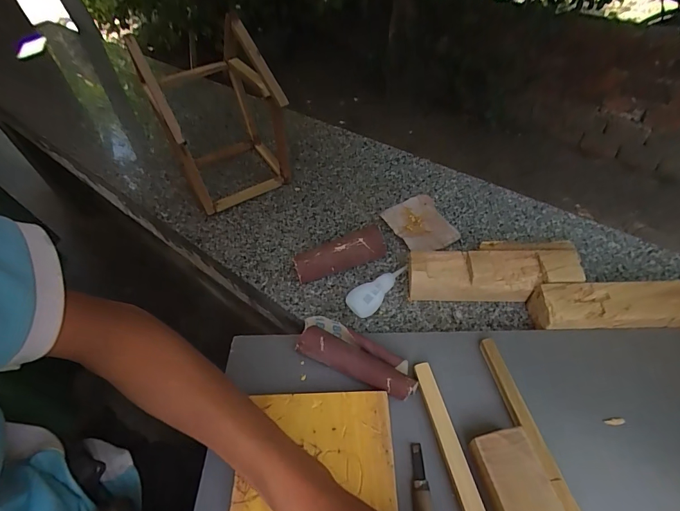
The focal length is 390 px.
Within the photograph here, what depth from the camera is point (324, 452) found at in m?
0.280

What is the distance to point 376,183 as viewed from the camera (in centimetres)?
52.5

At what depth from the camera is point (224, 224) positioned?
0.496 meters

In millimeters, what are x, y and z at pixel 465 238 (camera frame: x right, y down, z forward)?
(146, -20, 447)

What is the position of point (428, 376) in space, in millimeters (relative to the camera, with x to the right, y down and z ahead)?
(72, 98, 313)

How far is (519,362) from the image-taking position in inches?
12.68

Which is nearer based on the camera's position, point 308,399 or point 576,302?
point 308,399

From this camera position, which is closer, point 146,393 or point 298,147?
point 146,393

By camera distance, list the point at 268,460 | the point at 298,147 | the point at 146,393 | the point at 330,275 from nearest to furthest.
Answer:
1. the point at 268,460
2. the point at 146,393
3. the point at 330,275
4. the point at 298,147

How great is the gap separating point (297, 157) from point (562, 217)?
361 millimetres

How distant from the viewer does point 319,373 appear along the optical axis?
0.335 m

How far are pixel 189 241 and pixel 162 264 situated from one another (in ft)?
3.078

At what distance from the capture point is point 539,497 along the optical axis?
0.241 meters

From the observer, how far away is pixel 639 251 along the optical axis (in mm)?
415

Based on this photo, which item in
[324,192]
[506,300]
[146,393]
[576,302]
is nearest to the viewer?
[146,393]

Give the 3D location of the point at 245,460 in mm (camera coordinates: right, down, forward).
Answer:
(-58, 127, 240)

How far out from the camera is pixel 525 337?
1.111 ft

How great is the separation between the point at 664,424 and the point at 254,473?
299 millimetres

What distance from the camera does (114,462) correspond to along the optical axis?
340 mm

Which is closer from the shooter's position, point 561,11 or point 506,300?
point 506,300

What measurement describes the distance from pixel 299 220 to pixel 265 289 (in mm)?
109

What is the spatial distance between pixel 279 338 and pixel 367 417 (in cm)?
11.3

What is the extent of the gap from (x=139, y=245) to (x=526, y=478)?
4.491 feet
